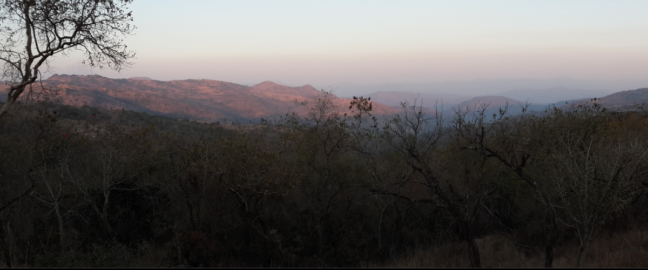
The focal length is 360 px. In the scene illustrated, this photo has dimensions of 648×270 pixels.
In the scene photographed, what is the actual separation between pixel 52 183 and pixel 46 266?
15.0 feet

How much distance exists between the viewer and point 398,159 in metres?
17.2

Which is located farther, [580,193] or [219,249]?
[219,249]

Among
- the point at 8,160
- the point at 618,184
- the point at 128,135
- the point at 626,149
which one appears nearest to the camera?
the point at 618,184

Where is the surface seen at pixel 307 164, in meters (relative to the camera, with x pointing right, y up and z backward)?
(-0.75, -1.36, -16.39)

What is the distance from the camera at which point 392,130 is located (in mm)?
11086

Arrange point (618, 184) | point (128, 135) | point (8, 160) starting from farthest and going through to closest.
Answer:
point (128, 135), point (8, 160), point (618, 184)

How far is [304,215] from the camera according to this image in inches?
701

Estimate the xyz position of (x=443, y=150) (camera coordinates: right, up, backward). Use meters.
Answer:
(5.93, -0.76, -17.89)

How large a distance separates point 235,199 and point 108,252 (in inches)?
198

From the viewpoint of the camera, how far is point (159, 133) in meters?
18.0

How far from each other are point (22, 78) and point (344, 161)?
11816 mm

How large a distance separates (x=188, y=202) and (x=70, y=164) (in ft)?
16.2

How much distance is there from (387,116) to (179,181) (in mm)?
9776

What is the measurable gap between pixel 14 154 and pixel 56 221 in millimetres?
3457

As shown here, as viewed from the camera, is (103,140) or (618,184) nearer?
(618,184)

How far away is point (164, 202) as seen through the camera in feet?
56.4

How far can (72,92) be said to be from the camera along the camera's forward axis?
77312 millimetres

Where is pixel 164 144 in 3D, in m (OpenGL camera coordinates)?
(-6.81, -0.40, -15.44)

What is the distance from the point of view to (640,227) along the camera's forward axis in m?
13.4

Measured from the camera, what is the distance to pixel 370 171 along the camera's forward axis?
14.0 meters

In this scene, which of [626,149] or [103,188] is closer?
[626,149]

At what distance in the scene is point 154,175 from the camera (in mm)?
15844
